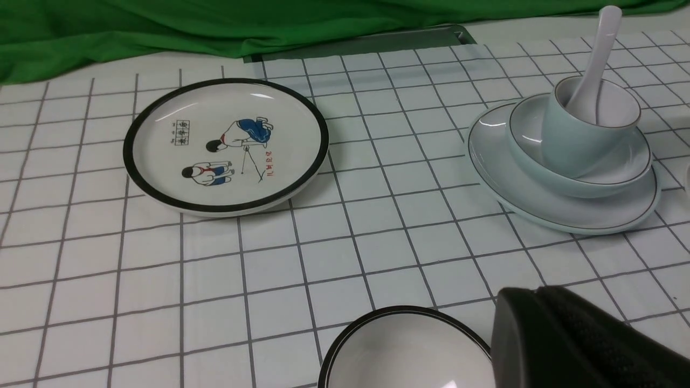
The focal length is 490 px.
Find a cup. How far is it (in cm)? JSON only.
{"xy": [578, 141], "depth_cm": 41.2}
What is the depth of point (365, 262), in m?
0.403
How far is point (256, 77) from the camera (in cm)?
56.2
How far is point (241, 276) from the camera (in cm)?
38.8
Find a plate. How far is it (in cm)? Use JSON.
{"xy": [226, 149], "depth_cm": 47.5}
